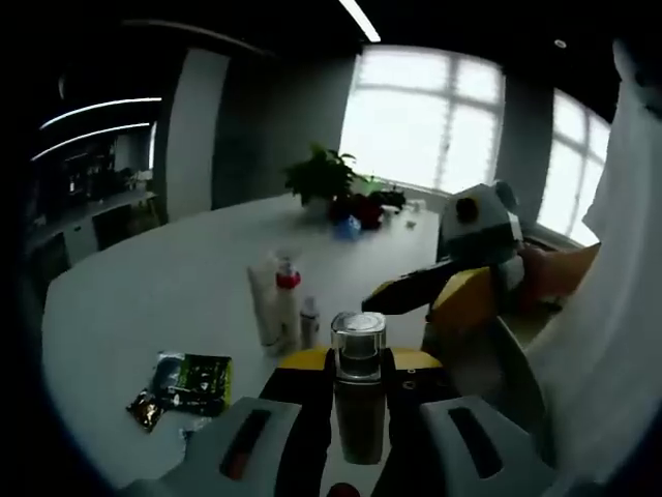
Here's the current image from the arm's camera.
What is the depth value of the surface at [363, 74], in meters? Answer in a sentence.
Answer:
The estimated depth of the surface at [363, 74] from the camera is 1.875 m.
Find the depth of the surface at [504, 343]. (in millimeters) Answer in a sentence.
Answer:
From where the picture was taken, the surface at [504, 343] is about 214 mm away.
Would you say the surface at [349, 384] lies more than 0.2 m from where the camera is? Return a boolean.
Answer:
false
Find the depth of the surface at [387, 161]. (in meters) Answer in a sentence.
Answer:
The z-distance from the camera to the surface at [387, 161] is 2.180 m.
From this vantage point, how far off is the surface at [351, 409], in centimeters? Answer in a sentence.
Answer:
From the lens, the surface at [351, 409] is about 9.8 cm away.
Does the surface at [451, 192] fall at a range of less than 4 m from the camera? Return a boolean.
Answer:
true
